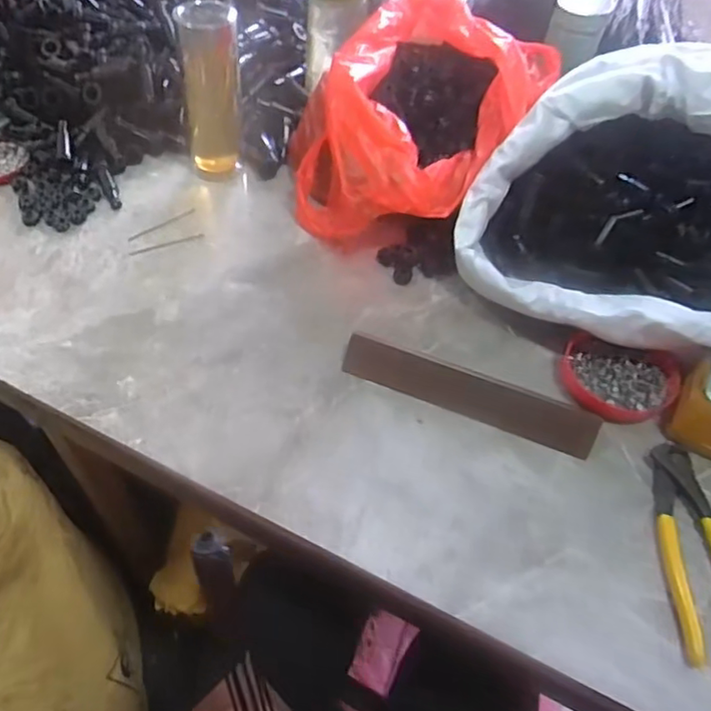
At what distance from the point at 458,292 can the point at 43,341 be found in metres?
0.417

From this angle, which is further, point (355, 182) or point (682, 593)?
point (355, 182)

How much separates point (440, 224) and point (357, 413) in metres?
0.254

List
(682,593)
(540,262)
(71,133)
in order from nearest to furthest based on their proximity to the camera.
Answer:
(682,593), (540,262), (71,133)

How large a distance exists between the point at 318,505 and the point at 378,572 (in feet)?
0.223

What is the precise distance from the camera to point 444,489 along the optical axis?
50.2cm

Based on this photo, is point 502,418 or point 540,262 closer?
point 502,418

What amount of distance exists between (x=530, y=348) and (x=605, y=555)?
20.1 centimetres

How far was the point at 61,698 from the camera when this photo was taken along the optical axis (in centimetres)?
71.2

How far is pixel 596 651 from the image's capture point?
43.7 cm

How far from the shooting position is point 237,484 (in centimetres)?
48.0

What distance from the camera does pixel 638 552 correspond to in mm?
488

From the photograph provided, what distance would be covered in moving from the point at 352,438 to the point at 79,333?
0.934 feet

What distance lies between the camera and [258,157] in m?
0.735

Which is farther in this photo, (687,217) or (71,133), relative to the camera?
(71,133)

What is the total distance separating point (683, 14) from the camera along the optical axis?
105.4 cm

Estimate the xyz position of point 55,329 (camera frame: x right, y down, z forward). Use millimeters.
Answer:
(-297, -25, 553)

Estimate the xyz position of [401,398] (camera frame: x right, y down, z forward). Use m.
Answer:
(0.037, 0.039, 0.554)

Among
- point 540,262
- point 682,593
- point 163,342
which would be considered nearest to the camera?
point 682,593

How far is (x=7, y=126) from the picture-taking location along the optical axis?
70.8 centimetres

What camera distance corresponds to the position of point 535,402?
0.555 m

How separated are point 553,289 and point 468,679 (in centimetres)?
39.7

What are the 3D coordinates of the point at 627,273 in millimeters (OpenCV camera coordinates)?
(239, -73, 587)
